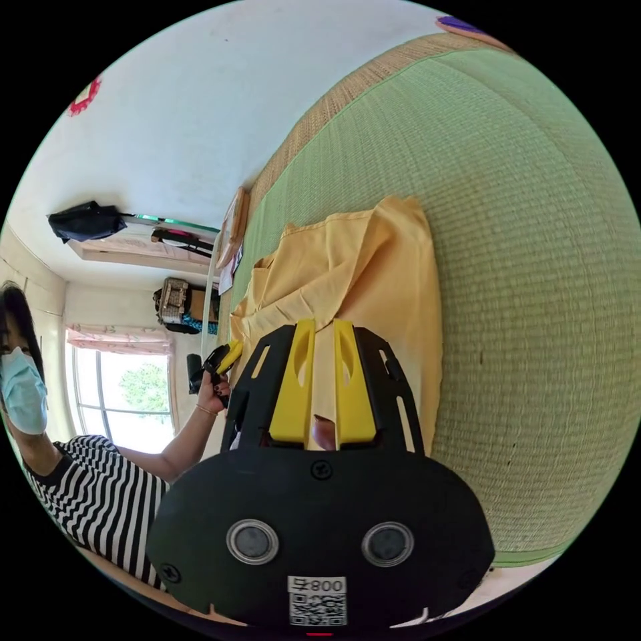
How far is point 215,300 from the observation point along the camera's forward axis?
233.0 cm

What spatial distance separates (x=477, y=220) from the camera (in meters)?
0.124

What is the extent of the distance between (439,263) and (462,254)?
0.025 meters

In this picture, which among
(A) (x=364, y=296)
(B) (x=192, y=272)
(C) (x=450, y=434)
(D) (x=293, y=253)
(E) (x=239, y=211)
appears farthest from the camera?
(B) (x=192, y=272)

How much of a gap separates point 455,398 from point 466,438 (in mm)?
40

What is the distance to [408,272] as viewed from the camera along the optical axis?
0.554 ft

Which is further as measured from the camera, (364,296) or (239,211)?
(239,211)

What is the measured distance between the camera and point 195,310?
224.1cm

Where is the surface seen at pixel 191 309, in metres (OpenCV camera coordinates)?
(-1.802, -0.216, 2.199)

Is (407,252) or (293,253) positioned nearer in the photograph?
(407,252)

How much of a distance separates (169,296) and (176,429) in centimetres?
216.2

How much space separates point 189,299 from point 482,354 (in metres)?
2.851

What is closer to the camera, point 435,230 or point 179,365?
point 435,230

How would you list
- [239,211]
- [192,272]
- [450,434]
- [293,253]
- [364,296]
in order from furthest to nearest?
[192,272]
[239,211]
[293,253]
[364,296]
[450,434]

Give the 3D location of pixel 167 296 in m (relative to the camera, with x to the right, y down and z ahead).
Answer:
(-1.979, -0.371, 1.902)

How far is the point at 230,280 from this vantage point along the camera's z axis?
883 mm

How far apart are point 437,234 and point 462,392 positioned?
15.4cm

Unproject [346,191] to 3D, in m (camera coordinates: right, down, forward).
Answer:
(0.038, -0.225, 0.272)

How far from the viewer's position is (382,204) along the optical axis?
0.173 m

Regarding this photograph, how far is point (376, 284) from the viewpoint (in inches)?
7.81

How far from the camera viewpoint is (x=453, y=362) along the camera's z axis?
14.3 centimetres

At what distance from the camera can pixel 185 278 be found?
2.046 metres

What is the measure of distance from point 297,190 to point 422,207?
0.370m
